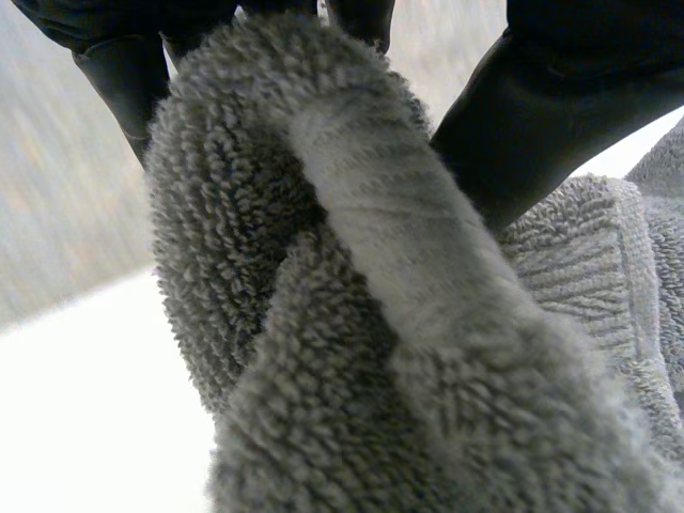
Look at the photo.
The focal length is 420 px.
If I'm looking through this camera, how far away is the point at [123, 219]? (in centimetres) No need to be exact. 55 centimetres
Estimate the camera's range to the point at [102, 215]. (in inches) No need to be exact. 21 inches
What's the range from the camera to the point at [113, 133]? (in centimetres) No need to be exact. 52 centimetres
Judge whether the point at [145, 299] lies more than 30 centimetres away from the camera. yes
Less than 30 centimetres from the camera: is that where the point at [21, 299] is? no
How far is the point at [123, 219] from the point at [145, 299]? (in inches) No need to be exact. 4 inches
